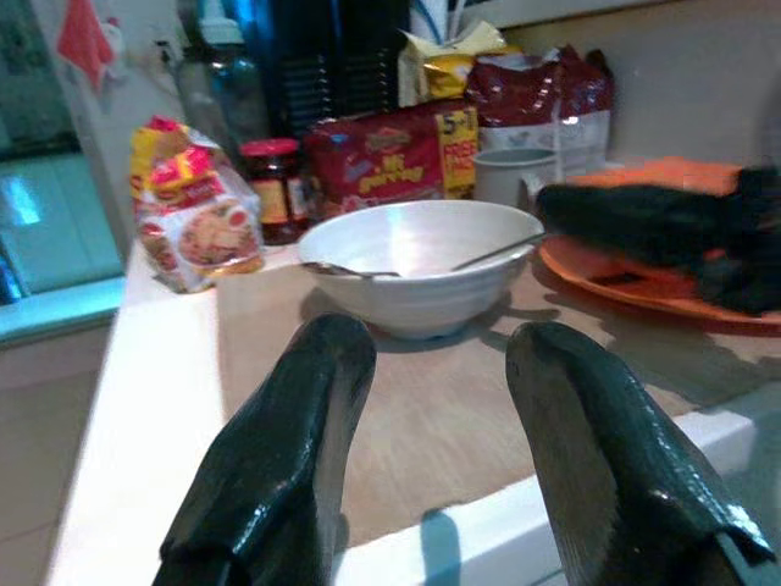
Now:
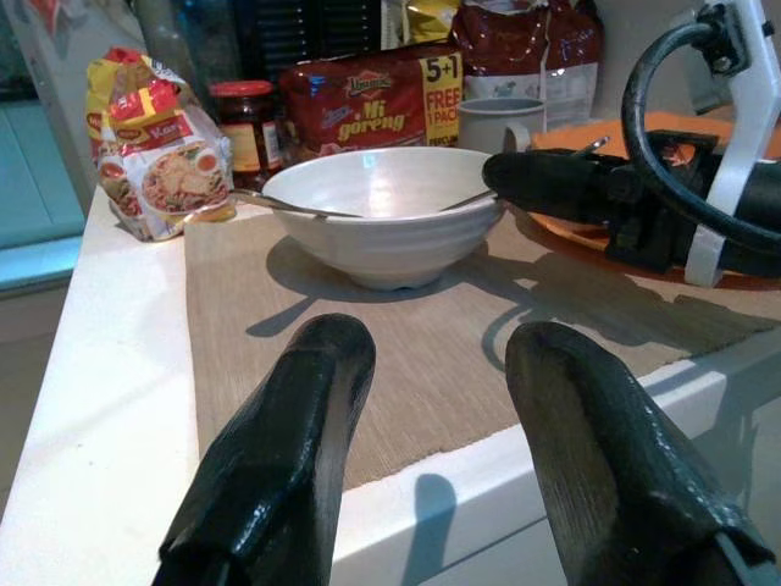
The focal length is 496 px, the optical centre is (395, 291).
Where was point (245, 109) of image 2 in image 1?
[273, 166]
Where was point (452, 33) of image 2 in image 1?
[466, 89]
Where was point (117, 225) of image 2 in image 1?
[155, 278]
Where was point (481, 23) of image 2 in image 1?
[494, 79]
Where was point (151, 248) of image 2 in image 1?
[186, 300]
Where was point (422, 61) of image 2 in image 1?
[438, 117]
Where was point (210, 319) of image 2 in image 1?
[241, 370]
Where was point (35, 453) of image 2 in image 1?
[83, 503]
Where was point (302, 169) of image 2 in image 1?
[330, 226]
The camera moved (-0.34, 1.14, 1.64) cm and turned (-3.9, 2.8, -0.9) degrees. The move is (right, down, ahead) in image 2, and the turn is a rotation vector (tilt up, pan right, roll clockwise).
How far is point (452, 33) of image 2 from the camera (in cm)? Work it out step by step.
In image 1: (466, 89)
Lens distortion: small
With the camera's turn undone = (466, 89) rotated by (3.9, -2.8, 0.9) degrees = (447, 51)
Disparity in y = 51 − 33 = 18 px
Pixels from centre = 51 − 291 = -240 px
Depth = (focal length × move down − pixels from centre × move ahead) ÷ disparity = (496 × 1.14 − (-240) × 1.64) ÷ 18 = (565.44 − (-393.6)) ÷ 18 = 959.04 ÷ 18 = 53.3 cm
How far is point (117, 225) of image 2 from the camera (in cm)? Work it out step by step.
In image 1: (155, 278)
Lens distortion: small
With the camera's turn undone = (155, 278) rotated by (3.9, -2.8, 0.9) degrees = (124, 239)
Disparity in y = 239 − 225 = 14 px
Pixels from centre = 239 − 291 = -52 px
Depth = (focal length × move down − pixels from centre × move ahead) ÷ disparity = (496 × 1.14 − (-52) × 1.64) ÷ 14 = (565.44 − (-85.28)) ÷ 14 = 650.72 ÷ 14 = 46.5 cm
